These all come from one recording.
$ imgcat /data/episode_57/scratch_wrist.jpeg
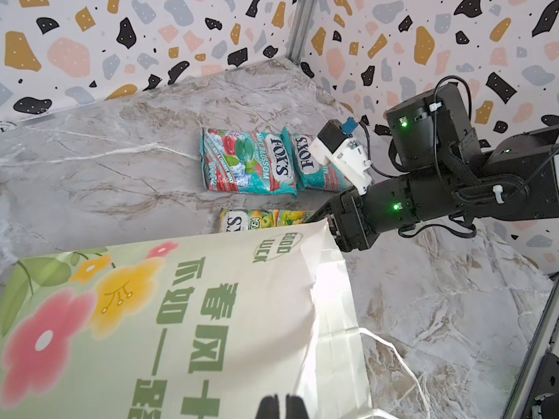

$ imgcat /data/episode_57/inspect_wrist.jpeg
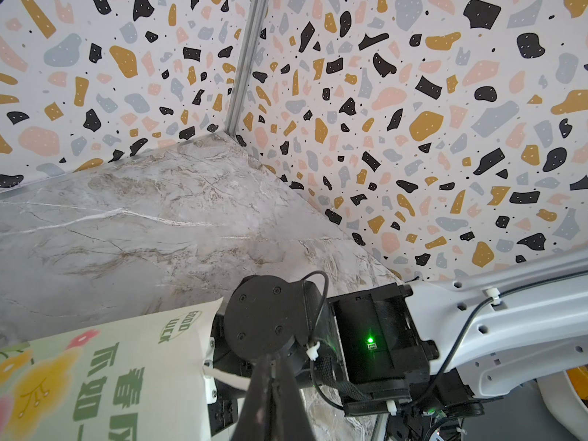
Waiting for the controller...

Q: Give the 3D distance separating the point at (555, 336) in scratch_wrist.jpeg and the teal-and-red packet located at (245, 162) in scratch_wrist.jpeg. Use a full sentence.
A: The distance of the point at (555, 336) in scratch_wrist.jpeg from the teal-and-red packet located at (245, 162) in scratch_wrist.jpeg is about 0.555 m.
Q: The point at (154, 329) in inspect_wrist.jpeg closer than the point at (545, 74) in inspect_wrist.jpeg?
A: Yes
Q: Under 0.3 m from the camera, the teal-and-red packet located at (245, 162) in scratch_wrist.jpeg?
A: No
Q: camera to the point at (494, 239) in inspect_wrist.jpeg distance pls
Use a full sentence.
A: Relative to the camera, the point at (494, 239) in inspect_wrist.jpeg sits at a depth of 0.625 m.
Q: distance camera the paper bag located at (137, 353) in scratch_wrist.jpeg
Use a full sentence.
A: The image puts the paper bag located at (137, 353) in scratch_wrist.jpeg at a depth of 0.163 m.
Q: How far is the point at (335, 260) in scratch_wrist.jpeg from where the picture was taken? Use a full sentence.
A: From where the picture was taken, the point at (335, 260) in scratch_wrist.jpeg is about 0.161 m away.
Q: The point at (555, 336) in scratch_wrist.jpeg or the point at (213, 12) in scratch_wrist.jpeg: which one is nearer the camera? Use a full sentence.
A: Comparing how far the point at (555, 336) in scratch_wrist.jpeg and the point at (213, 12) in scratch_wrist.jpeg are from the camera, the nearer is the point at (555, 336) in scratch_wrist.jpeg.
